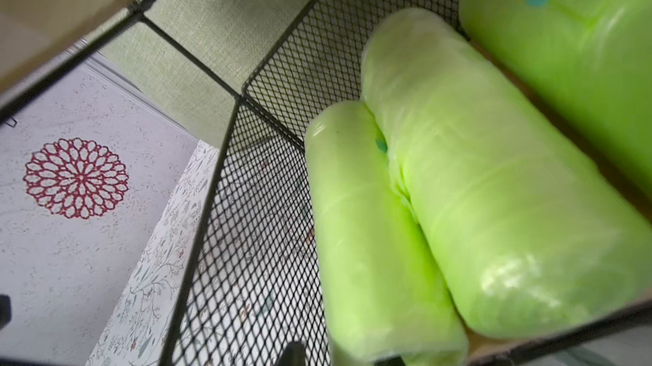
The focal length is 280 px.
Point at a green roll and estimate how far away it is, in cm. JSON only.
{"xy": [546, 252], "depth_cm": 5.7}
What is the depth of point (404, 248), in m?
0.094
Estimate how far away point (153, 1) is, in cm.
14.9
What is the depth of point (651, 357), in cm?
8.4
